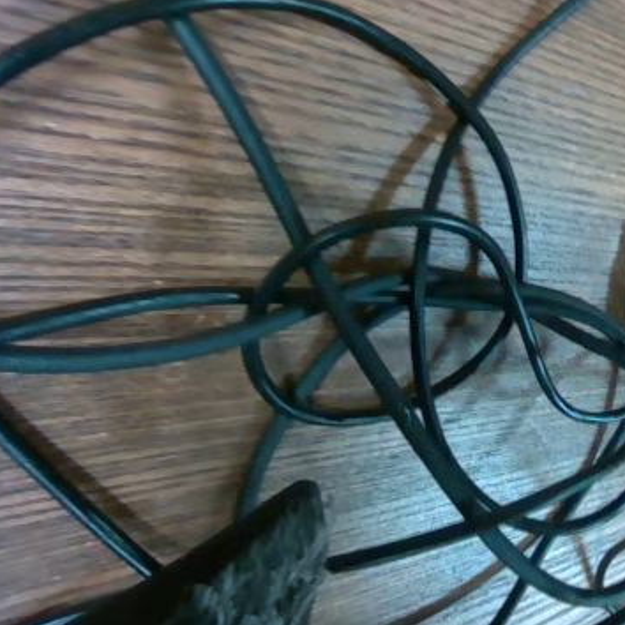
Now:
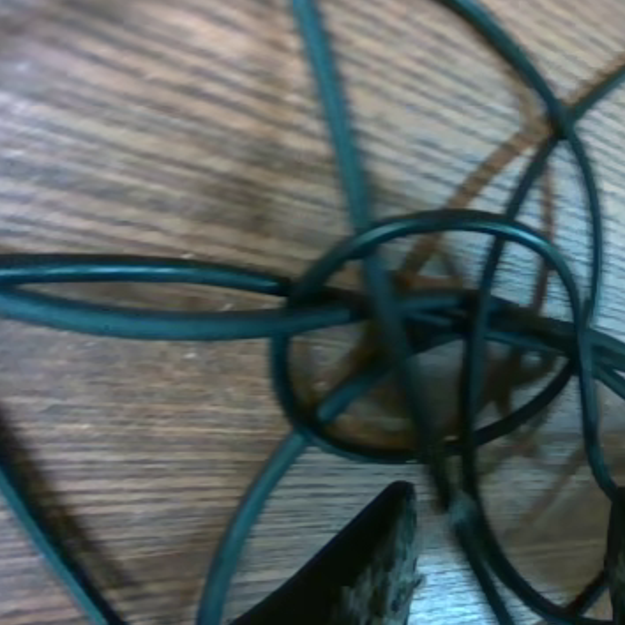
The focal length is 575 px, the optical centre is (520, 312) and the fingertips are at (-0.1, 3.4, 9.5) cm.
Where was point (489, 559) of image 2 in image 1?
[468, 492]
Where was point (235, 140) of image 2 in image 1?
[178, 177]
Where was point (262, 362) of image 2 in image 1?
[240, 359]
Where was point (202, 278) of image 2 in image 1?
[174, 303]
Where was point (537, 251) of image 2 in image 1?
[460, 233]
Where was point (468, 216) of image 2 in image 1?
[392, 214]
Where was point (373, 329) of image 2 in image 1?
[329, 317]
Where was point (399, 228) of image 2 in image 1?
[333, 236]
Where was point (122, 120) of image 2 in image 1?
[80, 179]
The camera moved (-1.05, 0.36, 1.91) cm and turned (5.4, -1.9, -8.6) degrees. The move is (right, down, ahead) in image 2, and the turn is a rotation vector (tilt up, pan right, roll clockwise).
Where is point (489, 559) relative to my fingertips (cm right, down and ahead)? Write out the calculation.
In image 1: (468, 492)
Lens distortion: small
With the camera's turn undone = (468, 492) rotated by (-5.4, 1.9, 8.6) degrees = (454, 544)
Disparity in x = 454 − 489 = -35 px
Pixels from centre = 454 − 520 = -66 px
Depth = (focal length × move right − pixels from centre × move ahead) / disparity = (575 × (-1.05) − (-66) × 1.91) / (-35) = (-603.75 − (-126.06)) / (-35) = -477.69 / (-35) = 13.6 cm
Right of the camera = (x − centre x) × depth / focal length = (489 − 520) × 13.6 / 575 = -0.7 cm
Down from the camera = (y − centre y) × depth / focal length = (559 − 312) × 13.6 / 575 = 5.8 cm
Offset = (right, down, depth) − fingertips = (-0.7, 5.8, 13.6) − (-0.1, 3.4, 9.5) = (-0.6, 2.4, 4.1) cm
Would closing now pinch that exact spot? no
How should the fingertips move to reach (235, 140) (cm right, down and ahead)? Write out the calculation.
In image 1: (178, 177)
Lens distortion: small
With the camera's turn undone = (178, 177) rotated by (-5.4, 1.9, 8.6) degrees = (229, 189)
Disparity in y = 189 − 140 = 49 px
Pixels from centre = 189 − 312 = -123 px
Depth = (focal length × move down − pixels from centre × move ahead) / disparity = (575 × 0.36 − (-123) × 1.91) / 49 = (207 − (-234.93)) / 49 = 441.93 / 49 = 9.0 cm
Right of the camera = (x − centre x) × depth / focal length = (235 − 520) × 9.0 / 575 = -4.5 cm
Down from the camera = (y − centre y) × depth / focal length = (140 − 312) × 9.0 / 575 = -2.7 cm
Offset = (right, down, depth) − fingertips = (-4.5, -2.7, 9.0) − (-0.1, 3.4, 9.5) = (-4.4, -6.1, -0.5) cm
Would closing now pinch that exact spot? no
